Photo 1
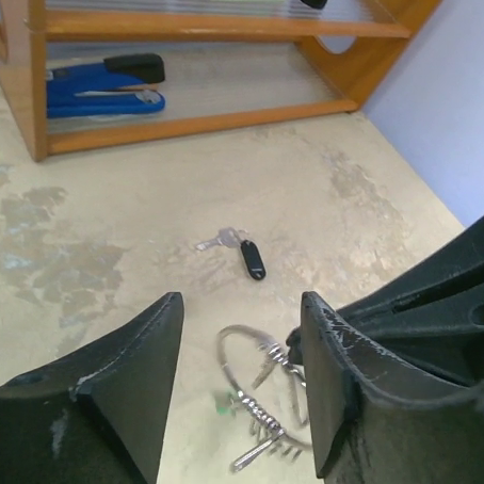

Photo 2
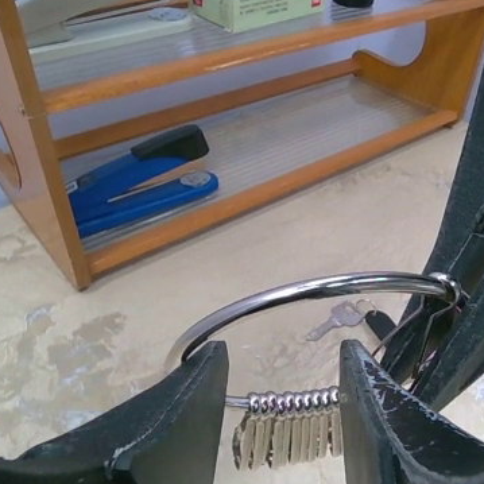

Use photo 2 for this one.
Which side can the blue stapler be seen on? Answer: left
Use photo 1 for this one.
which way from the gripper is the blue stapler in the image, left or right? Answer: left
